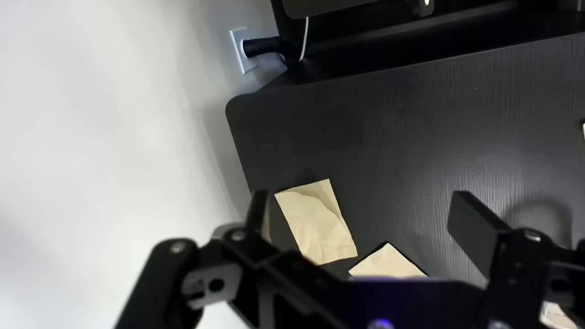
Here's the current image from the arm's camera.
[request] Kindly provide the distance between the spot at (66, 233) and the spot at (82, 261). (Unit: millimetres) Return JSON.
[reply] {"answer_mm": 45}
[request] What's the front-to-back distance from the spot at (17, 87) to the spot at (419, 30), relative to the camera? (Unit: millimetres) Return JSON.
[reply] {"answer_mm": 295}
[request] Distance of the spot at (114, 39) from the lens? (Unit: millimetres) Return JSON.
[reply] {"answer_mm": 490}
